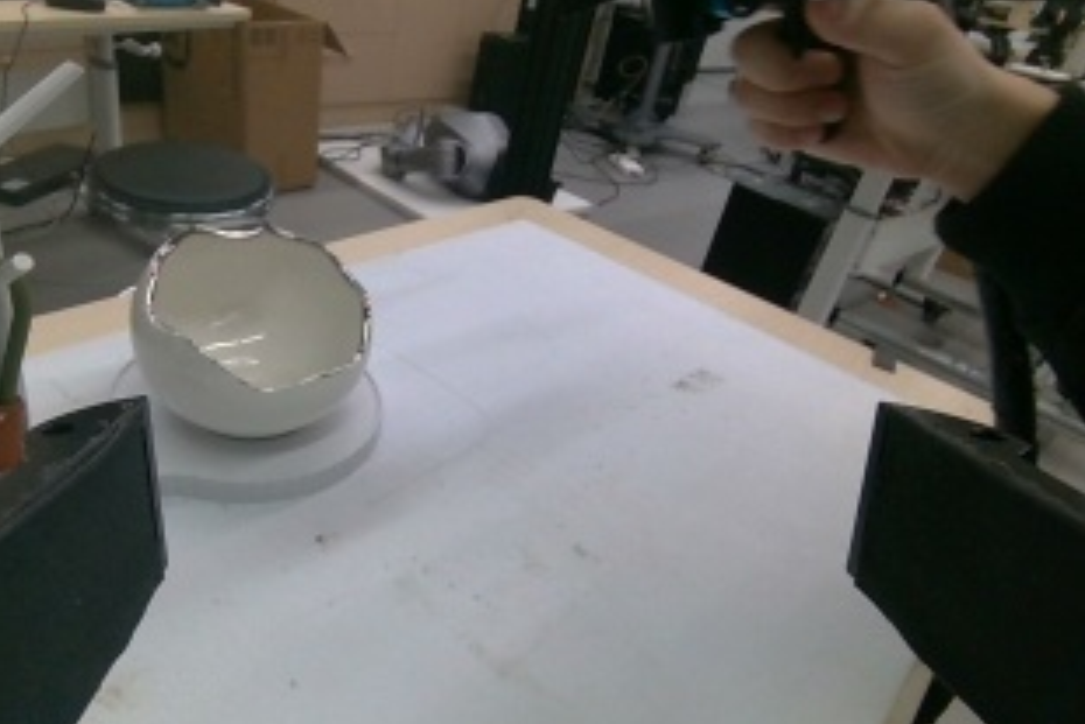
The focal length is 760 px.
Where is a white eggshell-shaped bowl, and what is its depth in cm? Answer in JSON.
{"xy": [253, 316], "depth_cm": 47.8}
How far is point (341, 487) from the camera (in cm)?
44.5
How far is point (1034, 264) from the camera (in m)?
0.33
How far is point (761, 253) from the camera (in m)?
2.25
